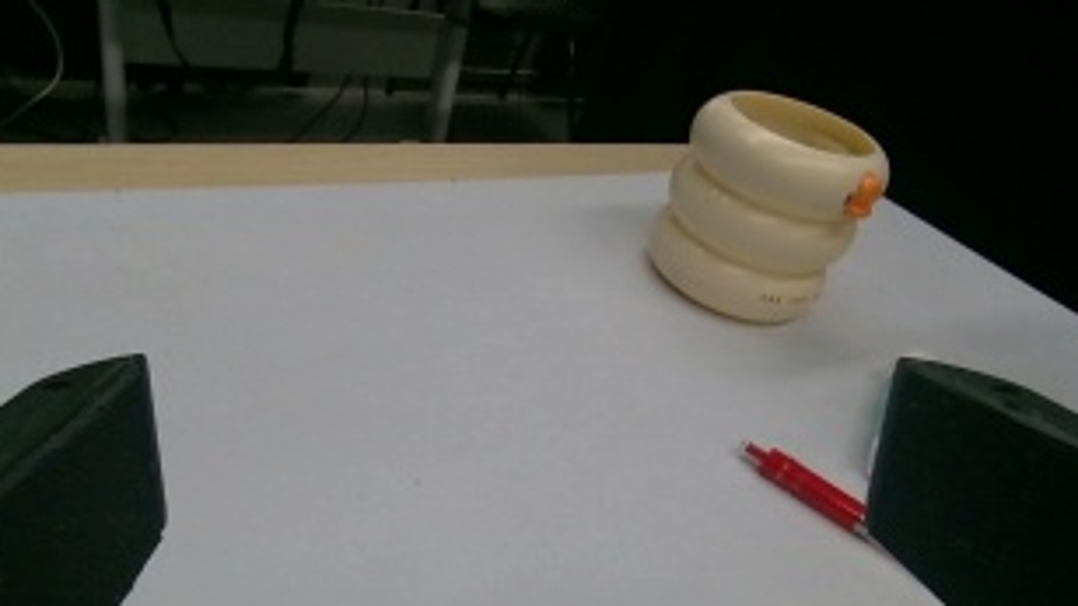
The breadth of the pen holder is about 97 millimeters.
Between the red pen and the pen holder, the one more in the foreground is the red pen.
